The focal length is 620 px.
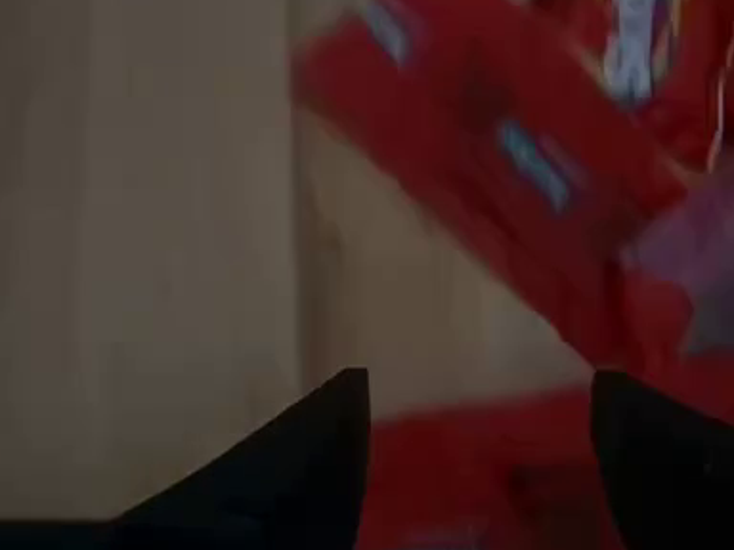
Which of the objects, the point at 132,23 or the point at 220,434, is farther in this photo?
the point at 132,23

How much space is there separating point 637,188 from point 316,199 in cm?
8.8

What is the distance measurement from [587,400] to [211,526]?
0.381 ft

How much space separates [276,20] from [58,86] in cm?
5.5

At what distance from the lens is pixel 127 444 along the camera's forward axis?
0.450 ft

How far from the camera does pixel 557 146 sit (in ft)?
0.54

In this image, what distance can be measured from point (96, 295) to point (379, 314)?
0.209ft

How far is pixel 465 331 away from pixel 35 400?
9.7cm

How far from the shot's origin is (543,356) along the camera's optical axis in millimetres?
157

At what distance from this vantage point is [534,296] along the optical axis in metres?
0.16

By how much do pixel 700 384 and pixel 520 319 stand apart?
0.05 m

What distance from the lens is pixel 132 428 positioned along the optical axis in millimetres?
138

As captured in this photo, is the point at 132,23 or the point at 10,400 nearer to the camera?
the point at 10,400

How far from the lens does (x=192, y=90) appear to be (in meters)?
0.16

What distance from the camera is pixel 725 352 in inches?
6.24

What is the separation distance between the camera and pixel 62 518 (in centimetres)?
13.2

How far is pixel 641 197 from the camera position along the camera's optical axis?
165mm

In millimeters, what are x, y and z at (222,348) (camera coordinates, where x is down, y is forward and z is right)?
(17, 145, -32)

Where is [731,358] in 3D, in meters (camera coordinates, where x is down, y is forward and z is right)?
(0.023, 0.158, 0.099)

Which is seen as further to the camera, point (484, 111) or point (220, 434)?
point (484, 111)

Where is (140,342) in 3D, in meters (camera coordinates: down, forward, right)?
(0.015, 0.143, -0.050)
